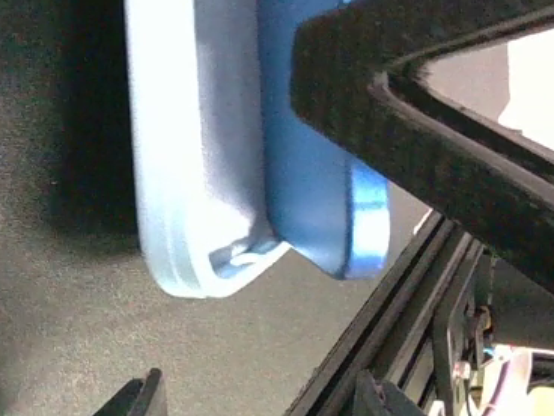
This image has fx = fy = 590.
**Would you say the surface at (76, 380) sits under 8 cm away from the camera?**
Nope.

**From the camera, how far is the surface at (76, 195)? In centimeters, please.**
10.9 cm.

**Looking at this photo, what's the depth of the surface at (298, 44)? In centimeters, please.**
9.4 cm.

